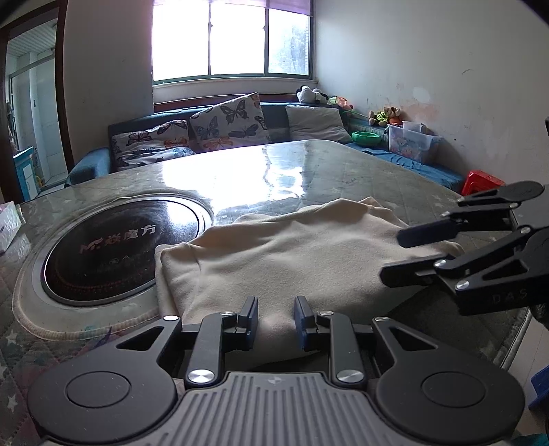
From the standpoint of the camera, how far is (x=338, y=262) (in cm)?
20.3

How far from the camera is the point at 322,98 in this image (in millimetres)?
2333

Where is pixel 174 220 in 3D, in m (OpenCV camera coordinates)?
(-0.140, -0.029, 0.333)

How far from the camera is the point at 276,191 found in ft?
1.317

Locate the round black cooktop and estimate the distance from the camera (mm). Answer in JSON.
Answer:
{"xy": [117, 247], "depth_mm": 280}

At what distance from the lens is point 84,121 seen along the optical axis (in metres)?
1.479

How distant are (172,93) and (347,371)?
2913 mm

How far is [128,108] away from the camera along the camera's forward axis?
1.641 meters

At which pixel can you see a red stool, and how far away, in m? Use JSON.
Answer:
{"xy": [480, 182], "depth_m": 1.275}

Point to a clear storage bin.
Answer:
[412,142]

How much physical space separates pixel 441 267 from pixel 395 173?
46.8 centimetres

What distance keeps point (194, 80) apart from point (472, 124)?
2691 millimetres

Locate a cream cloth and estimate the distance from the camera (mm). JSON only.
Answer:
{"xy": [292, 254], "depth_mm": 225}

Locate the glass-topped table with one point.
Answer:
[261,168]

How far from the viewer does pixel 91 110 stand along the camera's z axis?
1.467m

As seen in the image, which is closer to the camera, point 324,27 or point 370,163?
point 370,163

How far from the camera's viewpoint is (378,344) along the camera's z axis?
0.086 metres

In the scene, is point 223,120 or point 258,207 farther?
point 223,120

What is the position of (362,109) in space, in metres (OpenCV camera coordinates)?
(0.938, -1.454, 2.449)

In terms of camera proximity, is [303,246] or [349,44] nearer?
[303,246]

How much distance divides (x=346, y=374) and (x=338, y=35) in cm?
338.7

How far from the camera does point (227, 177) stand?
46.8 cm
